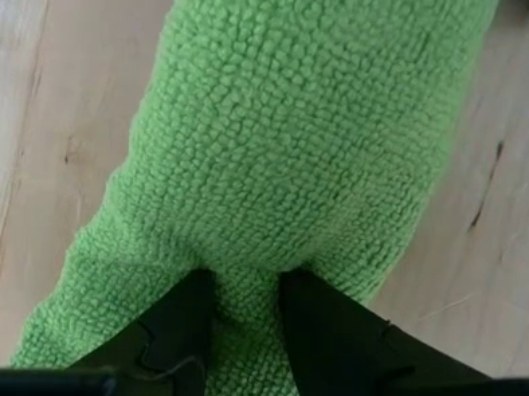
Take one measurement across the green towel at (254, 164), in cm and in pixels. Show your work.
Actual size: about 6.6 cm
Edge pixels: (138, 111), (409, 235)
Size in the image = sqrt((409 - 138)^2 + (235 - 111)^2) = 298 px
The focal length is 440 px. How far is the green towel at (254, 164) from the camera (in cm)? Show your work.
Depth = focal length * actual size / size in the image = 440 * 6.6 / 298 = 9.7 cm
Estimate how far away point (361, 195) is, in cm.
9.3
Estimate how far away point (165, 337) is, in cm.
6.9
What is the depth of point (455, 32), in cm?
8.6
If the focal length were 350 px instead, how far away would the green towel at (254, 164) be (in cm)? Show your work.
Depth = focal length * actual size / size in the image = 350 * 6.6 / 298 = 7.8 cm
